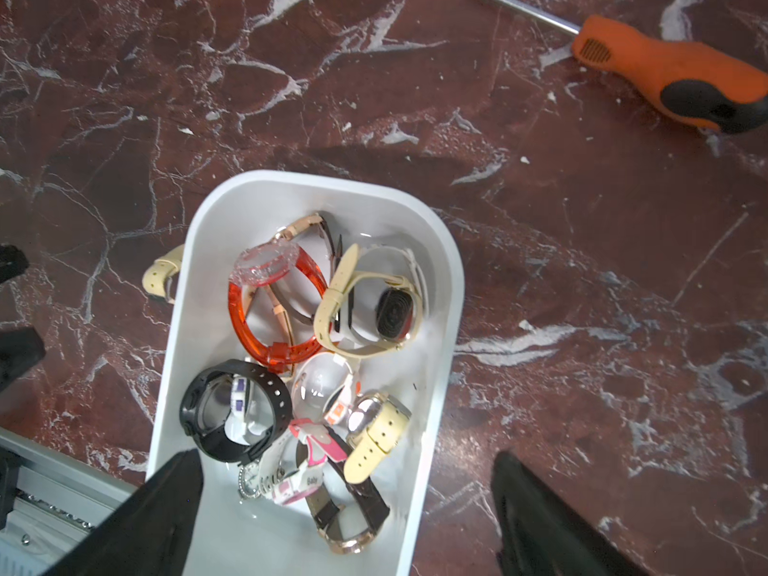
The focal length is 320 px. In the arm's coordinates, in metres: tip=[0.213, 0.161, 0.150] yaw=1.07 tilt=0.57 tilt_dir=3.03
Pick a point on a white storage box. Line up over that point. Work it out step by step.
White storage box: pixel (254, 536)
Spot straight below the gripper: (388, 374)
Offset right in the picture ≈ -0.094 m
Offset up in the picture ≈ -0.109 m
Picture right, in the arm's axes = (cos(yaw), sin(yaw)) = (cos(1.07), sin(1.07)) = (0.480, 0.877)
Picture up, in the arm's axes = (-sin(yaw), cos(yaw)) = (-0.877, 0.480)
Move = offset right × picture right + offset up × picture up = -0.094 × (0.480, 0.877) + (-0.109) × (-0.877, 0.480) = (0.050, -0.135) m
New position = tip + move = (0.213, 0.161) + (0.050, -0.135) = (0.263, 0.026) m
Length of the move = √(0.050² + (-0.135)²) = 0.144 m
Lined up to begin with (within 0.02 m)? 0.144 ≥ 0.02, so no
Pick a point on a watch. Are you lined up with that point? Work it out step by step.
Watch: pixel (209, 437)
Spot straight below the gripper: (388, 374)
Offset right in the picture ≈ -0.123 m
Offset up in the picture ≈ -0.042 m
Picture right, in the arm's axes = (cos(yaw), sin(yaw)) = (cos(1.07), sin(1.07)) = (0.480, 0.877)
Picture up, in the arm's axes = (-sin(yaw), cos(yaw)) = (-0.877, 0.480)
Move = offset right × picture right + offset up × picture up = -0.123 × (0.480, 0.877) + (-0.042) × (-0.877, 0.480) = (-0.022, -0.128) m
New position = tip + move = (0.213, 0.161) + (-0.022, -0.128) = (0.191, 0.033) m
Length of the move = √((-0.022)² + (-0.128)²) = 0.130 m
Lined up (within 0.02 m)? 0.130 ≥ 0.02, so no
